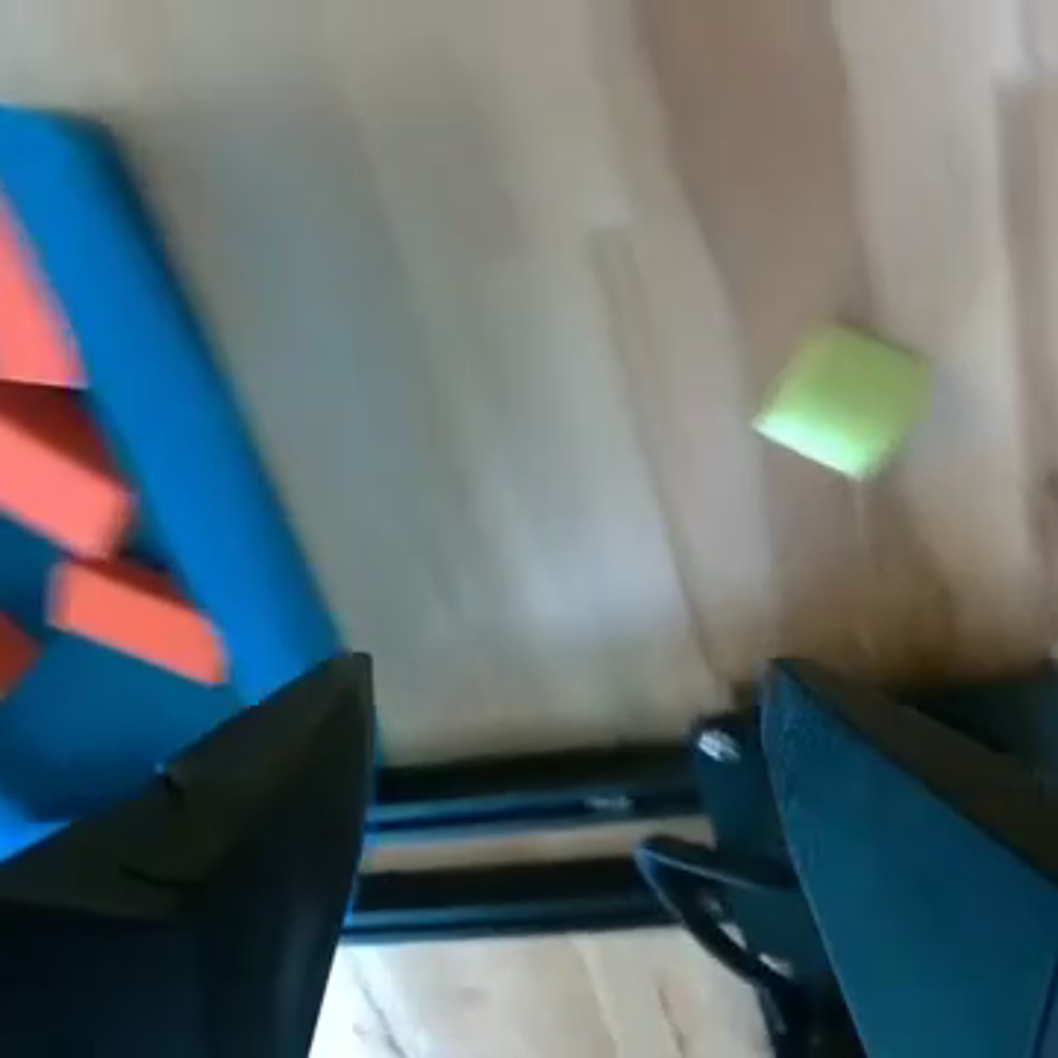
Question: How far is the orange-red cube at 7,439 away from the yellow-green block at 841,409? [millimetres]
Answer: About 235 mm apart.

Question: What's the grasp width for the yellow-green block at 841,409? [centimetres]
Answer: Close to 3.5 cm.

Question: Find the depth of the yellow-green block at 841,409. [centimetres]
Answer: Maybe 24.6 cm.

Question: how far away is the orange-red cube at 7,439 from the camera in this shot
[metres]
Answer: It's about 0.278 m away.

